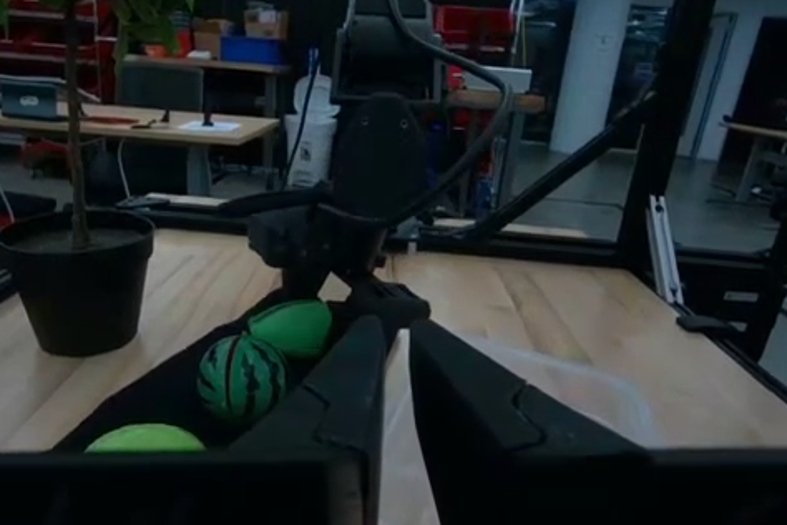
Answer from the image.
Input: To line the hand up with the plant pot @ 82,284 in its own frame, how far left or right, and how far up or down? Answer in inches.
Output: Shift 8.9 in left and 4.5 in down.
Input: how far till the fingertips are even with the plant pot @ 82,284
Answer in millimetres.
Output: Roughly 297 mm.
